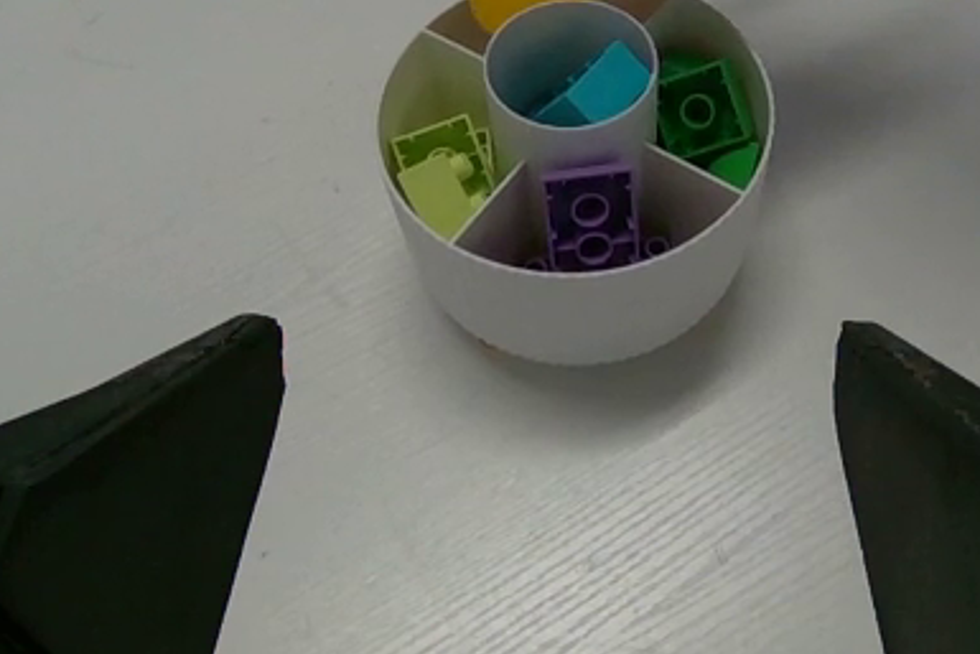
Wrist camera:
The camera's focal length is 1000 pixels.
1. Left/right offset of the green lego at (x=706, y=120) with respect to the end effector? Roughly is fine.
From here, 5 centimetres to the right.
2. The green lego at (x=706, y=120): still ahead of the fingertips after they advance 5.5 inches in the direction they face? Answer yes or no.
yes
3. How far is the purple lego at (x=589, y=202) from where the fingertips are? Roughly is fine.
About 21 centimetres straight-line.
